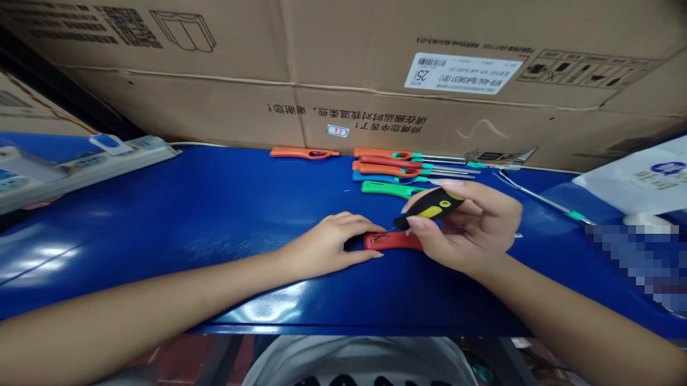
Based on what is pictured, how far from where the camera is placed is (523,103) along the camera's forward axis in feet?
0.90

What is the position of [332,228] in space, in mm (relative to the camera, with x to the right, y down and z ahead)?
(-21, 58, 208)

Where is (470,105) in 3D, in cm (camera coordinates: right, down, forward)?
(19.9, -18.9, 28.2)

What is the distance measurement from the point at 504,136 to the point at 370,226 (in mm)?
370

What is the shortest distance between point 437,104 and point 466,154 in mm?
190

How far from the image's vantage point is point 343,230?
207 mm

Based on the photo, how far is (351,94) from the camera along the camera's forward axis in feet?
0.90

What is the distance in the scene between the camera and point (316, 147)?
1.304 ft

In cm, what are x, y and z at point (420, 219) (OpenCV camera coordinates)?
(5.5, 2.7, 13.2)

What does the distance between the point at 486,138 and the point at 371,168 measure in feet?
0.83

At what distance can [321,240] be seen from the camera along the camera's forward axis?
0.654 ft

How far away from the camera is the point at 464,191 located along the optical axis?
0.347 ft

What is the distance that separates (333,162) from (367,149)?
8.4cm

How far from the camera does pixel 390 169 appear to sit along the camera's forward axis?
1.122 feet

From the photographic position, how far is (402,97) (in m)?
0.27

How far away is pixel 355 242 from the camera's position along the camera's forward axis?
0.26 metres
